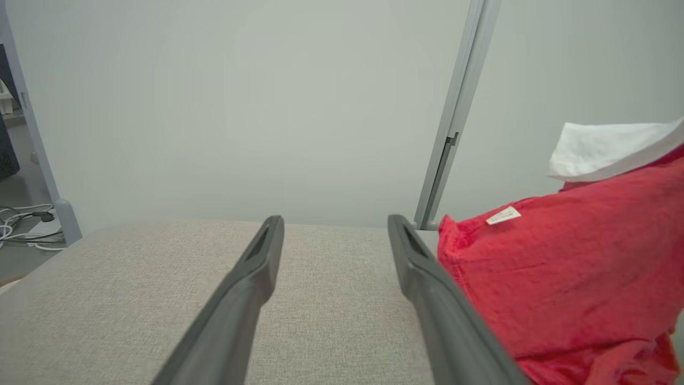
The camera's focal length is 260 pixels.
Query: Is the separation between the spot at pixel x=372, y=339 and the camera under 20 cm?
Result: No.
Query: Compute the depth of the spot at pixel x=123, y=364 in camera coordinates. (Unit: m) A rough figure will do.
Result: Roughly 0.20 m.
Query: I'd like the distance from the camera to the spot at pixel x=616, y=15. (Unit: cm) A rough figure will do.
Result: Roughly 57 cm.
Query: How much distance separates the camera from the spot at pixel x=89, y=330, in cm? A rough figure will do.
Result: Roughly 22 cm.
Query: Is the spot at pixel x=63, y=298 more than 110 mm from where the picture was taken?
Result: Yes.
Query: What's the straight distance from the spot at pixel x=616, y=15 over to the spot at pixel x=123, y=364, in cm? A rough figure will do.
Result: Roughly 106 cm.
